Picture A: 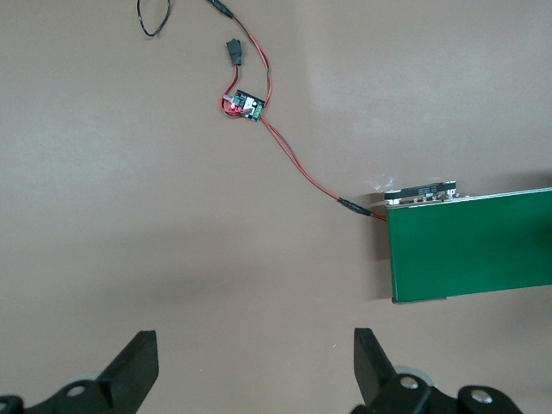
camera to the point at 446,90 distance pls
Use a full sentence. The z-distance from the camera to the point at 446,90 is 53.8 centimeters.
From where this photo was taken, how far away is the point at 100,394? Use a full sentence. The point at 100,394 lies at roughly 10.2 centimeters from the camera.
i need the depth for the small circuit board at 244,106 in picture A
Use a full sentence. The camera is separated from the small circuit board at 244,106 in picture A by 53.9 centimeters.
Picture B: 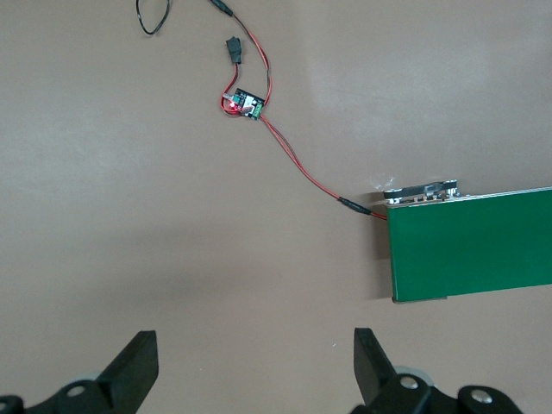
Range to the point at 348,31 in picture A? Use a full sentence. The point at 348,31 in picture A appears at a camera distance of 52.8 centimeters.
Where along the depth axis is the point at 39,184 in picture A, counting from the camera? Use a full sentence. Measured from the camera, the point at 39,184 in picture A is 57.2 centimeters away.
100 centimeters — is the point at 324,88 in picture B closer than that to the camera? Yep.
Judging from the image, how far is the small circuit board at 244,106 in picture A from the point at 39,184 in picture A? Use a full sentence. Measured in 3D, the distance from the small circuit board at 244,106 in picture A to the point at 39,184 in picture A is 38.0 centimeters.
